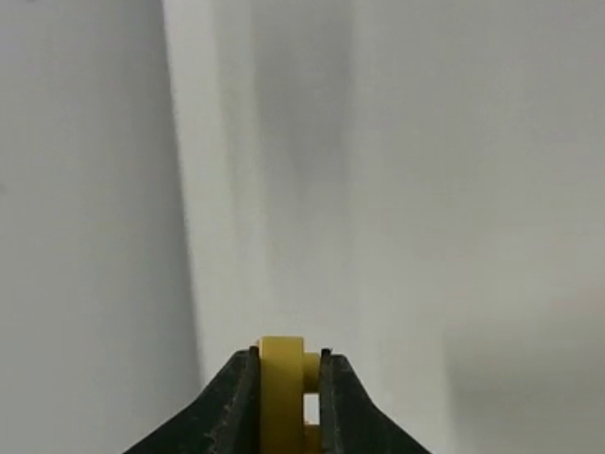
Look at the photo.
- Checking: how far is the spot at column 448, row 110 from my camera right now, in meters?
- The depth is 0.255m.
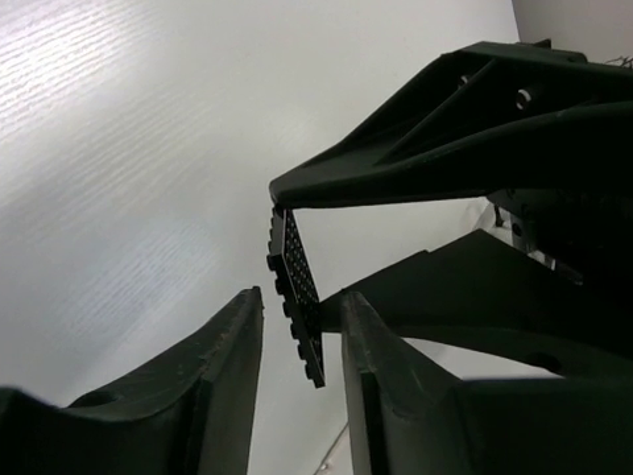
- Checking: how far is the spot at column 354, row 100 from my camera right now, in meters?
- The depth is 0.471m.
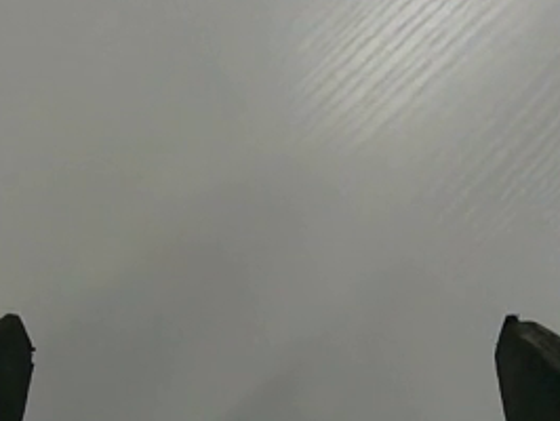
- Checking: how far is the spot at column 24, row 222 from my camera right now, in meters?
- The depth is 0.327m.
